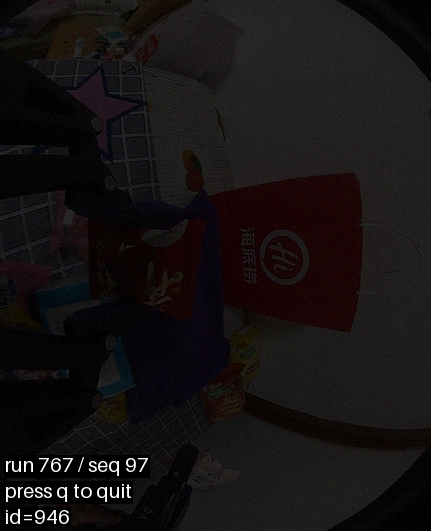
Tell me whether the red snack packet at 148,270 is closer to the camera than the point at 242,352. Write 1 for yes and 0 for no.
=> 1
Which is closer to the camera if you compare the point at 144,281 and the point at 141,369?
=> the point at 144,281
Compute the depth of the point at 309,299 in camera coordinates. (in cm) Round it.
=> about 27 cm
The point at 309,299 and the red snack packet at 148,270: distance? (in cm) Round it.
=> about 26 cm
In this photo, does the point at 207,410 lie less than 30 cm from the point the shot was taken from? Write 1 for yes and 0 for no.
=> 0
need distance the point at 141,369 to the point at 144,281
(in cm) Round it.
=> about 27 cm
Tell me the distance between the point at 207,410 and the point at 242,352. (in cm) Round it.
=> about 18 cm
